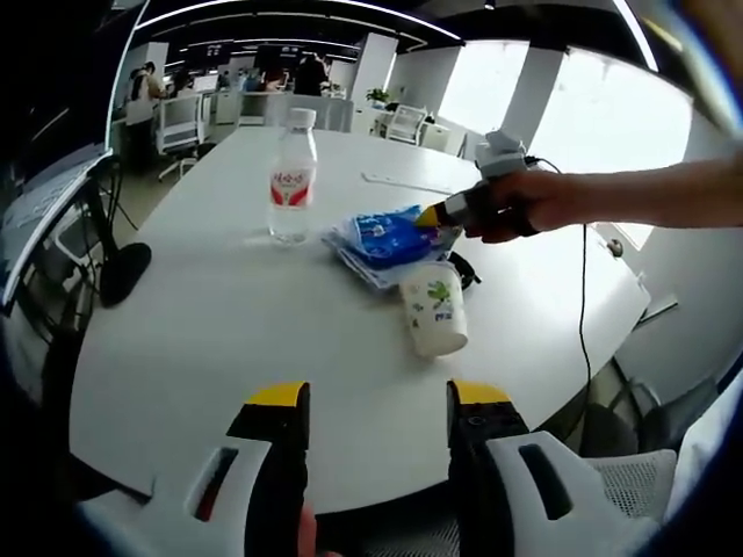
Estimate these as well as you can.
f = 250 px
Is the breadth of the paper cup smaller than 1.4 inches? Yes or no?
No.
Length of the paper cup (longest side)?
My estimate is 3.6 inches.
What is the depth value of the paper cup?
Estimated at 9.1 inches.
